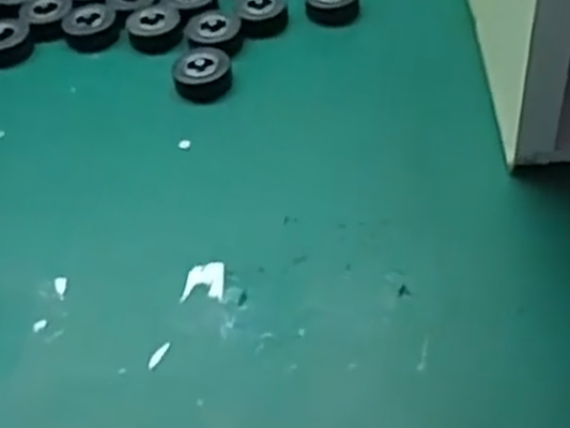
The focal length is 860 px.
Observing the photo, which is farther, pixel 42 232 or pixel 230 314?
pixel 42 232

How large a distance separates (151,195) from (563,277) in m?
0.24

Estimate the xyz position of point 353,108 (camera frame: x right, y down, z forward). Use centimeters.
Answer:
(4.4, -6.7, 54.7)

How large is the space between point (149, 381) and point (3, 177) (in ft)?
0.63

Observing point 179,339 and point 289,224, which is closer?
point 179,339

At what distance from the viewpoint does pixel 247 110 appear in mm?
558

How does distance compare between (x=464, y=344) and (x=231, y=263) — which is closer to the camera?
(x=464, y=344)

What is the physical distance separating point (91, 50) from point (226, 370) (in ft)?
1.00

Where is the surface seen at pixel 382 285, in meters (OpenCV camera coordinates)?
(0.050, 0.037, 0.440)

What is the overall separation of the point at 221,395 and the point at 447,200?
0.17m

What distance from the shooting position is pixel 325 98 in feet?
1.83

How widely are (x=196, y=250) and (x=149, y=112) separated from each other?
0.14 meters

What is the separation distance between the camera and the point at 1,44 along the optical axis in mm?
630

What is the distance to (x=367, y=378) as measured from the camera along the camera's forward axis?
0.40m

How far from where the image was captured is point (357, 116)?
0.54 metres

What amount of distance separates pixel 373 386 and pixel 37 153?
10.89 inches

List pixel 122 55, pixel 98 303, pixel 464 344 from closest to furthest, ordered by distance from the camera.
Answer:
pixel 464 344 < pixel 98 303 < pixel 122 55

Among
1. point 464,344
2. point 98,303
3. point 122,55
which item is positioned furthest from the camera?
point 122,55

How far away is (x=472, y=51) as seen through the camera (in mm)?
576

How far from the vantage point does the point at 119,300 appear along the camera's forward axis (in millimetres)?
453

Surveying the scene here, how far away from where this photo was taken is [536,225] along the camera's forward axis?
0.47 m

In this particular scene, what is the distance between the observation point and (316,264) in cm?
45.5

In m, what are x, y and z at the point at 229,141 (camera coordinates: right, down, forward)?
(-0.034, -0.045, 0.535)
